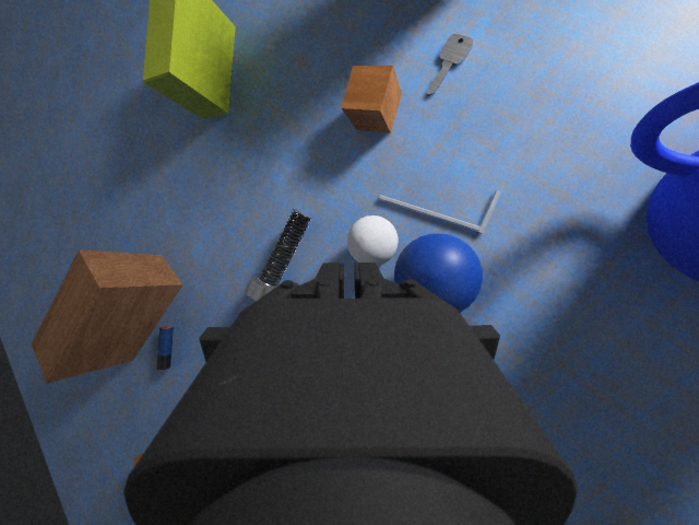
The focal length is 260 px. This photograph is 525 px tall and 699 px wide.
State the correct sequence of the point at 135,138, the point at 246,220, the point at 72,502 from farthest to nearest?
the point at 72,502
the point at 135,138
the point at 246,220

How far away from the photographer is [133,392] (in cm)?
34.4

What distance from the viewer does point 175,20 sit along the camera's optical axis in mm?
238

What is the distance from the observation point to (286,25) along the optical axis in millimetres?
272

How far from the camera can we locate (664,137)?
15.8cm

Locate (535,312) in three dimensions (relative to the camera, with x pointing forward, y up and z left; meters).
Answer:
(0.179, -0.034, -0.128)

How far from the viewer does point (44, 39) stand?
0.491 metres

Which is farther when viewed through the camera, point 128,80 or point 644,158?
point 128,80

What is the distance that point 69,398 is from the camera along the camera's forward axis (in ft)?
1.327

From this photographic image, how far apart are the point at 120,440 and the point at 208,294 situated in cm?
25.4

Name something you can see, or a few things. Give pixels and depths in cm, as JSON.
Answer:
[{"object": "cube", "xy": [372, 97], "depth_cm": 19.6}, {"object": "ball", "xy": [372, 240], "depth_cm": 18.5}, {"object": "block", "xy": [190, 55], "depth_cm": 25.3}, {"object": "bolt", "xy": [279, 256], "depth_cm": 23.5}, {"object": "hex key", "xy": [449, 219], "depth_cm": 19.9}, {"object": "battery", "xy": [165, 347], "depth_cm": 30.7}]

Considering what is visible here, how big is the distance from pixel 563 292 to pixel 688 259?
0.186 feet

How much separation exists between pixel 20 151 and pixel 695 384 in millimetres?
964

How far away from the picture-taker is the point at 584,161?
0.172 m

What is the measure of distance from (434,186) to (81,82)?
1.989 feet

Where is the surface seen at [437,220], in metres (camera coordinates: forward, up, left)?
(0.206, 0.033, -0.070)

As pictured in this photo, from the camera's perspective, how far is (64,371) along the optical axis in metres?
0.279

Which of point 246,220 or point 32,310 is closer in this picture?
point 246,220
